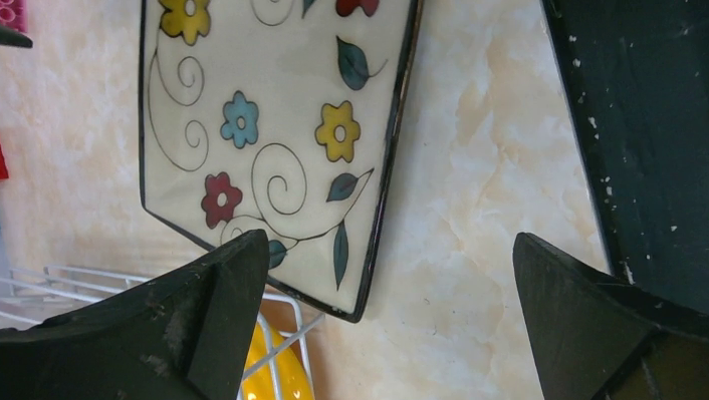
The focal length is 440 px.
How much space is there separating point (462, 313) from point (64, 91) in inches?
16.99

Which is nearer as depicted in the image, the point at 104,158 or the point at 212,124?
the point at 212,124

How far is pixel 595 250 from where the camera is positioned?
0.182m

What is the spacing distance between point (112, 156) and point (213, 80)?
0.174 m

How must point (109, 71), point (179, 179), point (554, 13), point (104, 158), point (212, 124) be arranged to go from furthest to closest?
point (104, 158) > point (109, 71) > point (179, 179) > point (212, 124) > point (554, 13)

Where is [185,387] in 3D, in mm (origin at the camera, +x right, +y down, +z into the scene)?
(-35, 39, 94)

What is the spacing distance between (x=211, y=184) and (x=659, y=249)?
264 millimetres

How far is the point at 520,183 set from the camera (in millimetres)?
196

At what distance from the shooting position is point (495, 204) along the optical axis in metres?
0.205

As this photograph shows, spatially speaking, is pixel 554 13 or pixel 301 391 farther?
pixel 301 391

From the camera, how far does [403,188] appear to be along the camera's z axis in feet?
0.766

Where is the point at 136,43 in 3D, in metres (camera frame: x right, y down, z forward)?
(-0.174, -0.125, 0.354)

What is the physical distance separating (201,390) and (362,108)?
158 mm

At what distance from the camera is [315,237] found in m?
0.260

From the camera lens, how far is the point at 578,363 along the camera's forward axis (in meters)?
0.094

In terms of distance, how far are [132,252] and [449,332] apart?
31.5 centimetres

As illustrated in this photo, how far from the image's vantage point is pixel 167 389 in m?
0.087

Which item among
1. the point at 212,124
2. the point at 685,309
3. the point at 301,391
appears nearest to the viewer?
the point at 685,309

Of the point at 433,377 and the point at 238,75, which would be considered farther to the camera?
the point at 238,75

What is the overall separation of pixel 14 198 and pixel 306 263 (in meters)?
0.489

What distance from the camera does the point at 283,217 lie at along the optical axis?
0.272 meters

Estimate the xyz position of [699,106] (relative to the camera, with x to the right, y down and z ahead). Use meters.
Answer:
(0.128, -0.035, 0.149)

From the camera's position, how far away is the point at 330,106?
0.239m
